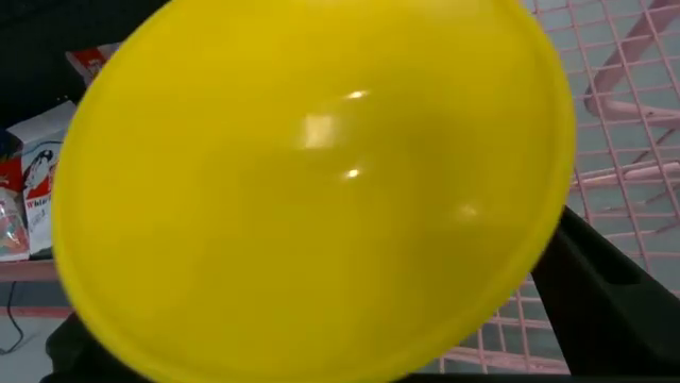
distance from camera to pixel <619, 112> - 48 cm.
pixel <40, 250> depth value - 54 cm.
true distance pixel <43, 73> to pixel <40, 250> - 29 cm.
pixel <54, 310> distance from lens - 108 cm.
